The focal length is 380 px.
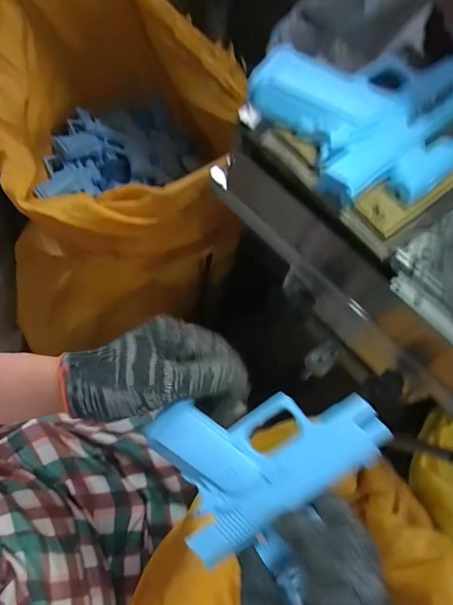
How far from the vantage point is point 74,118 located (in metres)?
0.817

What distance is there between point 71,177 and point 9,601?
0.715 m

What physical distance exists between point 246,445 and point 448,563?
1.134 ft

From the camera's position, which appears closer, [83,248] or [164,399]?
[164,399]

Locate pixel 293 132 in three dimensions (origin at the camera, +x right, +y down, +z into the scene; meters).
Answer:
(0.039, -0.101, 0.286)

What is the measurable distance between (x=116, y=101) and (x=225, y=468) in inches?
31.45

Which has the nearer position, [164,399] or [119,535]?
[164,399]

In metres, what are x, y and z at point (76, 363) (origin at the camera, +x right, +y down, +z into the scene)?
(-0.103, 0.044, 0.246)

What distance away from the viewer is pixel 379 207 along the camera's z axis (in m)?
0.272

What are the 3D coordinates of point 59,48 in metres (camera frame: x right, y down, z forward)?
(-0.293, -0.409, 0.733)

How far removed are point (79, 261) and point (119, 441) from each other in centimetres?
31.6

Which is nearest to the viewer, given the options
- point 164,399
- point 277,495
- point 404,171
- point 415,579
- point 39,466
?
point 277,495

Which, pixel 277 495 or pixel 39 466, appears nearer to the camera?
pixel 277 495

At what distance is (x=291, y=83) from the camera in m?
0.283

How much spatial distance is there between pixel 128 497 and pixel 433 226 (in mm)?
385

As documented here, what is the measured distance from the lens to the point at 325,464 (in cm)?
23.1

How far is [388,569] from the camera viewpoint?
0.422m

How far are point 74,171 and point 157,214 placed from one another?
1.212ft

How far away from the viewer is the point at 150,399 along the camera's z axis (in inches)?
9.46

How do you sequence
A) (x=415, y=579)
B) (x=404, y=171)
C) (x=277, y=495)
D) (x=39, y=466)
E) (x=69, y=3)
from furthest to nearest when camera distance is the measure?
1. (x=69, y=3)
2. (x=415, y=579)
3. (x=39, y=466)
4. (x=404, y=171)
5. (x=277, y=495)

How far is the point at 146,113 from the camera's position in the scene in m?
0.866

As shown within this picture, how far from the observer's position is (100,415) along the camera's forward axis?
9.63 inches

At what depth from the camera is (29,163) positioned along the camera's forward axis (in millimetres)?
613
